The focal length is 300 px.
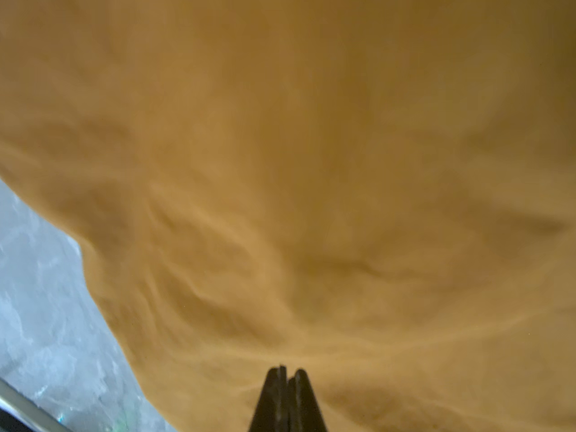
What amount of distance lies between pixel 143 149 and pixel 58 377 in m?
0.211

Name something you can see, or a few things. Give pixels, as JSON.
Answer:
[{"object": "wrinkled cloth", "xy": [362, 139]}]

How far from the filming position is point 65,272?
7.07 inches

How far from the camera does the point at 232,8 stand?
0.318ft

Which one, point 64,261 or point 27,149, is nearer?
point 27,149

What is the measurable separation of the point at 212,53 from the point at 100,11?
1.71 inches

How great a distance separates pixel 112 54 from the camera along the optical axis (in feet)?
0.360

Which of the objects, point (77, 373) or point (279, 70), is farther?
point (77, 373)

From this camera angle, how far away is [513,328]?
12.0cm

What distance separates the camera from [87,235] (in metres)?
0.131

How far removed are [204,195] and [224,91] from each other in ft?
0.123

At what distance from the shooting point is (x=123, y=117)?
0.116 m

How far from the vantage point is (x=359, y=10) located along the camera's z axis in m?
0.094

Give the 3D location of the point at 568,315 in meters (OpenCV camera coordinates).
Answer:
(0.103, 0.035, 0.114)

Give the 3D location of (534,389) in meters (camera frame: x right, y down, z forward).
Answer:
(0.101, 0.067, 0.127)

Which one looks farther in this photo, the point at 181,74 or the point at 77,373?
the point at 77,373

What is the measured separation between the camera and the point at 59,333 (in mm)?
204

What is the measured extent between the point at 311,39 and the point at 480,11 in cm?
5.1
